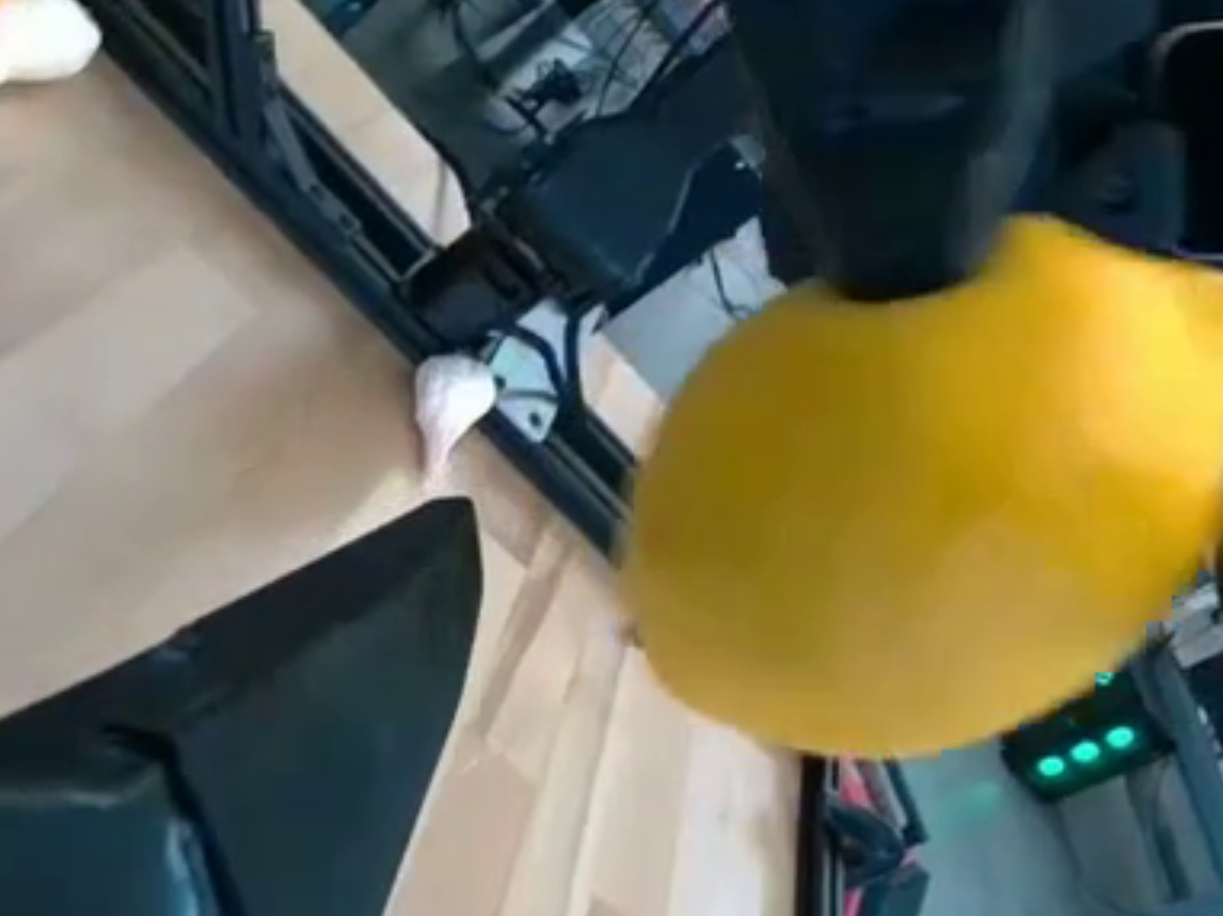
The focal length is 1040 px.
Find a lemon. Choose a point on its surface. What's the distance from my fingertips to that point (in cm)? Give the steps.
Where the fingertips would meet: at (833, 551), depth ≈ 10.9 cm
Lemon: at (939, 478), depth ≈ 9.5 cm
Forward = object depth - fingertip depth = 9.5 - 10.9 = -1.4 cm
Right of the fingertips ≈ 0.8 cm
Down from the fingertips ≈ -0.9 cm
Distance = √(forward² + right² + down²) = √((-1.4)² + 0.8² + (-0.9)²) = 1.8 cm
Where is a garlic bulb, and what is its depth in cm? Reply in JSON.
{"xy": [36, 36], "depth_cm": 43.0}
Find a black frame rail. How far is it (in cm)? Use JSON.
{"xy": [184, 36], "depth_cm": 53.0}
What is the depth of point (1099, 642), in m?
0.10
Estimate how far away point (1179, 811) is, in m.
3.37
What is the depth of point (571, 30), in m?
2.57
